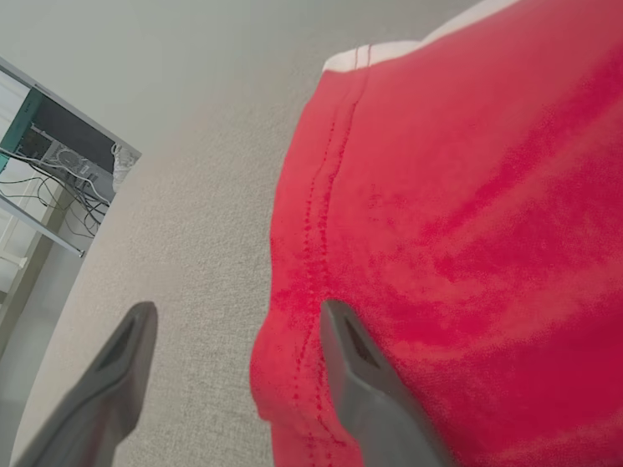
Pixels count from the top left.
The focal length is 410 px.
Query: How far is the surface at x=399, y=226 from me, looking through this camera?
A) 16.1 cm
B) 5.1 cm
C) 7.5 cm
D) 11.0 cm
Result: D) 11.0 cm
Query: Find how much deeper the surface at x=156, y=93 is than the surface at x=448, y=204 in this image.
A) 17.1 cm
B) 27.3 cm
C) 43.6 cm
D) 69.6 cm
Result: D) 69.6 cm
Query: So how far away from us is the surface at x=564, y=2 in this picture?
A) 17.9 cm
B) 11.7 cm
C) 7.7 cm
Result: B) 11.7 cm
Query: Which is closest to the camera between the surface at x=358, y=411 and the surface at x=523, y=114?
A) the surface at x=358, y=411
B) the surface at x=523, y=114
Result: A) the surface at x=358, y=411
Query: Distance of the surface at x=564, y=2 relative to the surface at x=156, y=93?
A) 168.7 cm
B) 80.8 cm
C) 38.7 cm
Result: B) 80.8 cm
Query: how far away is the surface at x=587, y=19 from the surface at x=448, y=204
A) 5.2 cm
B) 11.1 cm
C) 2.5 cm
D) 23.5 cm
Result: A) 5.2 cm
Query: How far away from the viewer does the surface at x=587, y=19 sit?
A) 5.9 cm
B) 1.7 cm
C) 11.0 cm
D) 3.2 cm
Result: C) 11.0 cm
